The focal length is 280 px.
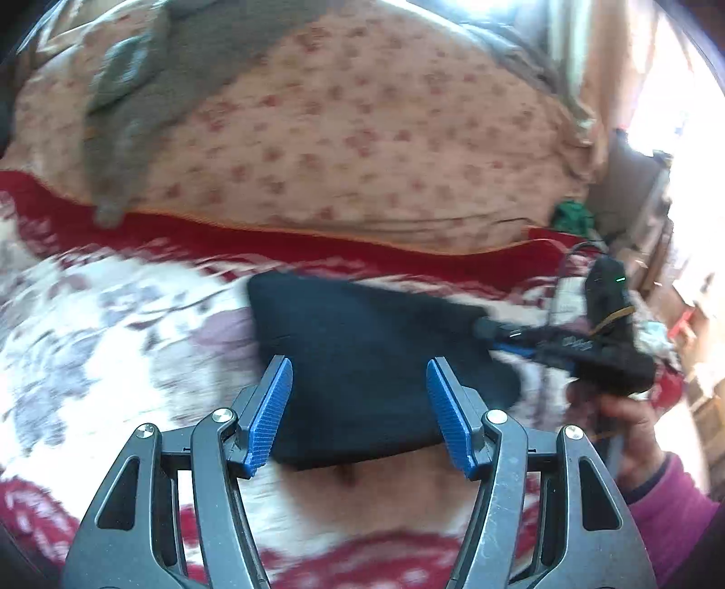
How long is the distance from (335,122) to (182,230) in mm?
316

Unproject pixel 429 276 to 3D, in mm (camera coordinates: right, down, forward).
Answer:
(119, -34, 460)

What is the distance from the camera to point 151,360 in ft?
0.618

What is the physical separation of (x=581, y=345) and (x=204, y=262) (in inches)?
16.09

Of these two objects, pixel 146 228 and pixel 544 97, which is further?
pixel 544 97

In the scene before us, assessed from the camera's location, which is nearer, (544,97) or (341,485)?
(341,485)

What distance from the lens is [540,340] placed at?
177 mm

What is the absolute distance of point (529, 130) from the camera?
0.516 m

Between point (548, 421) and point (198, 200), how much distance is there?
59.6cm

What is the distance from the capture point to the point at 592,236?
620 mm

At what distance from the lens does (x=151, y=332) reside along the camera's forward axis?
208 mm

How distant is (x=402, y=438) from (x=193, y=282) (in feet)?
0.911

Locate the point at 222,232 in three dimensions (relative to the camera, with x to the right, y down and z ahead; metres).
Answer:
(-0.212, -0.099, 0.389)

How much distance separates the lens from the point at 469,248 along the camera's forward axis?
0.551m

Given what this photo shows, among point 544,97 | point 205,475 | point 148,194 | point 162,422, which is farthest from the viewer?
point 544,97

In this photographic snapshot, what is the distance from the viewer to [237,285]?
0.300 metres

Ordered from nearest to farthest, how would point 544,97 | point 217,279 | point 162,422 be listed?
point 162,422 → point 217,279 → point 544,97

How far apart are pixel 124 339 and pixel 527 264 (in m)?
0.674

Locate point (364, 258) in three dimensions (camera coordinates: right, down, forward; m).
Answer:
(0.009, -0.061, 0.440)

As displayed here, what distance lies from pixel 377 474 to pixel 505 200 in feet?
2.009

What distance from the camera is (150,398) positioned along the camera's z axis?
0.164 m

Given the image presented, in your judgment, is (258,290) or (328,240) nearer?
(258,290)

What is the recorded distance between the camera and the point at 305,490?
0.161 m
